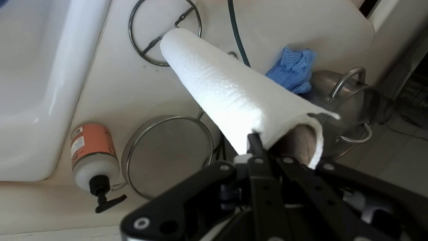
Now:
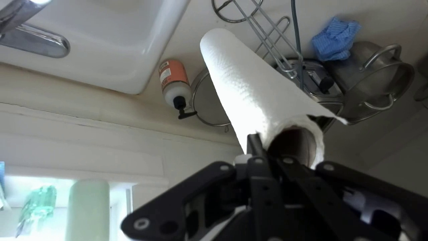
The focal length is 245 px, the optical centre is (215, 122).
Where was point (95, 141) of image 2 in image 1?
out of view
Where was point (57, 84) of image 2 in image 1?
out of view
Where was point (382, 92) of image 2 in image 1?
[355, 122]
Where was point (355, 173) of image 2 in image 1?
on the gripper
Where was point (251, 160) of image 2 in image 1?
on the gripper
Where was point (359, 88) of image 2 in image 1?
[332, 122]
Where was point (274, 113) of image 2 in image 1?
moved
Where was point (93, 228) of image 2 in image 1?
out of view
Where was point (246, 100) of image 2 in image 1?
moved
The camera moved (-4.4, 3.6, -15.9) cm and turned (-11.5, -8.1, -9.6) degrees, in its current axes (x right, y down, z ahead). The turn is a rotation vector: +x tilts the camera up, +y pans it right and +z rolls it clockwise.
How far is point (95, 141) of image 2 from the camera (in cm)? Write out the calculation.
In image 1: out of view, so can't triangulate
Depth by eye: about 55.1 cm
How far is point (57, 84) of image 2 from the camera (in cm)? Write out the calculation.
In image 1: out of view, so can't triangulate
Depth by eye: about 55.8 cm
